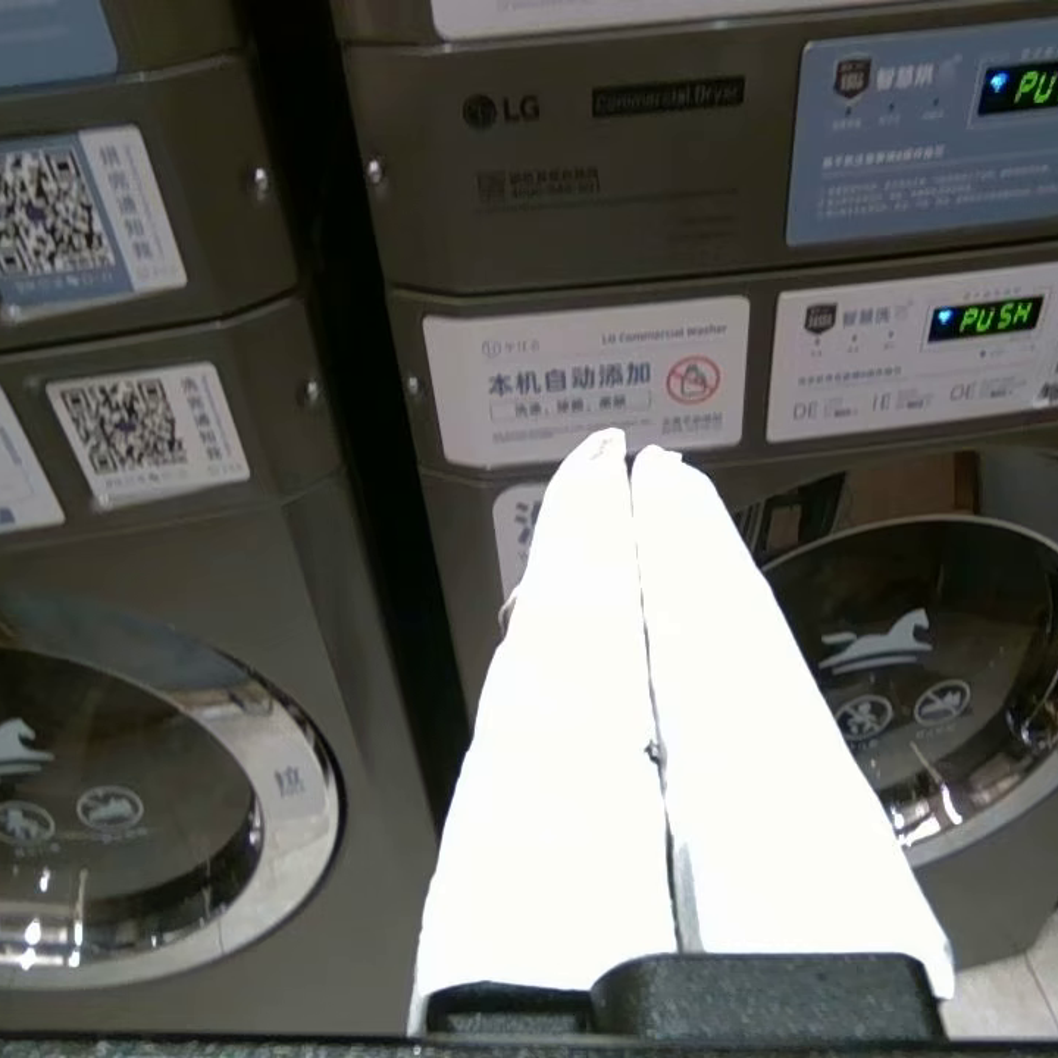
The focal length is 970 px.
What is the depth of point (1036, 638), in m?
0.81
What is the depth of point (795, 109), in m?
0.49
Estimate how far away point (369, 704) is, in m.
0.79
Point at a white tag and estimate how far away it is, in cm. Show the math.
Location: (548, 376)
Opposite edges: (433, 393), (744, 373)
Size in pixels = sqrt((744 - 433)**2 + (393 - 373)**2) = 312 px
Real size ~ 19.1 cm
Depth = focal length * real size / size in pixels = 970 * 19.1 / 312 = 59.4 cm
